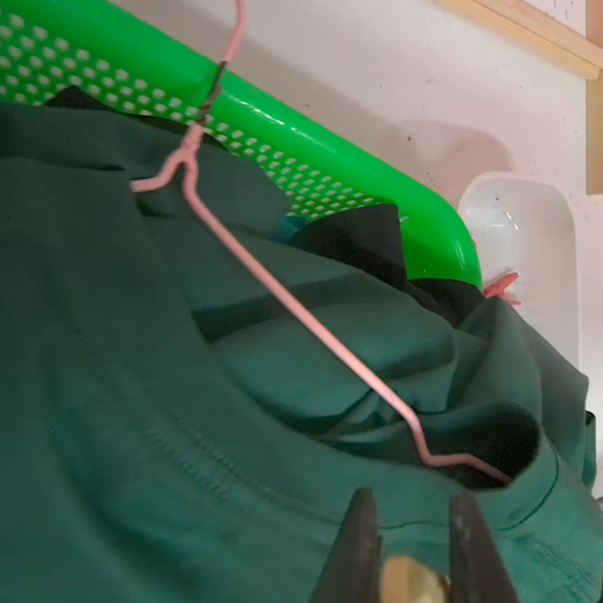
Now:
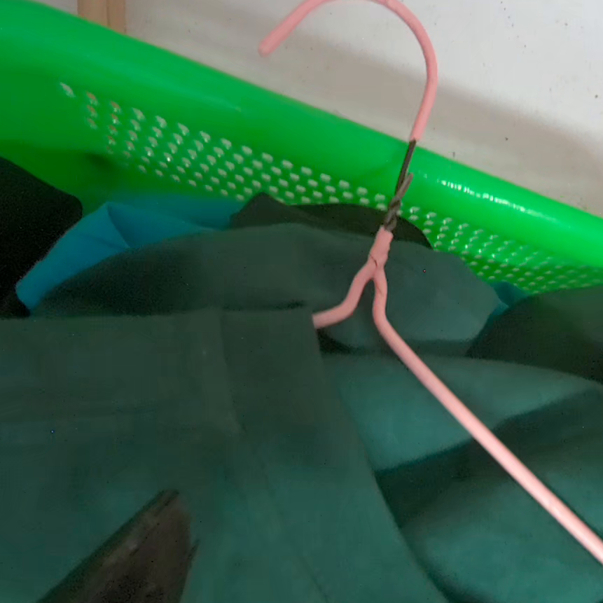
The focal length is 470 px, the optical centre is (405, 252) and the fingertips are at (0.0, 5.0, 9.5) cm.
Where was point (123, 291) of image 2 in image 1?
out of view
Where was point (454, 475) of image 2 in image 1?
[250, 320]
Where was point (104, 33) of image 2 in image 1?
out of view
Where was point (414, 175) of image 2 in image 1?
[224, 92]
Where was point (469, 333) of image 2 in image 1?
[264, 224]
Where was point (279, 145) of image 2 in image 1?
[98, 43]
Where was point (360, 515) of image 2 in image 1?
[171, 322]
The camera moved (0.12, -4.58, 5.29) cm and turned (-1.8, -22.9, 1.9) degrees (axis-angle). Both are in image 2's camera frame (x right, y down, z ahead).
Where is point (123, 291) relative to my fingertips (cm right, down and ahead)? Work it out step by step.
Same point in image 1: out of view, so can't triangulate
Depth by eye ~ 15.4 cm
Right of the camera = (x - centre x) * depth / focal length = (123 - 405) * 15.4 / 470 = -9.2 cm
Down from the camera = (y - centre y) * depth / focal length = (291 - 252) * 15.4 / 470 = 1.3 cm
From the fingertips = (right, down, depth) - fingertips = (-9.2, 1.3, 15.4) - (0.0, 5.0, 9.5) = (-9.2, -3.7, 5.9) cm
Is that point where the fingertips would close? no
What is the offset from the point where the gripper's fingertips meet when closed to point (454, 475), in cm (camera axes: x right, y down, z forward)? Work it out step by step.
Same point in image 1: (250, 320)
Lens distortion: small
Corrected for the turn = (250, 320) rotated by (1.8, 22.9, -1.9) degrees = (445, 304)
Parallax in y = 304 - 475 = -171 px
Pixels from centre = 304 - 252 = 52 px
Depth = (focal length * move down - pixels from centre * move ahead) / parallax = (470 * (-4.58) - 52 * 5.29) / (-171) = (-2152.6 - 275.08) / (-171) = -2427.68 / (-171) = 14.2 cm
Right of the camera ~ 1.5 cm
Down from the camera ~ 6.3 cm
From the fingertips = (right, down, depth) - fingertips = (1.5, 6.3, 14.2) - (0.0, 5.0, 9.5) = (1.5, 1.3, 4.7) cm
Is that point where the fingertips would close? no
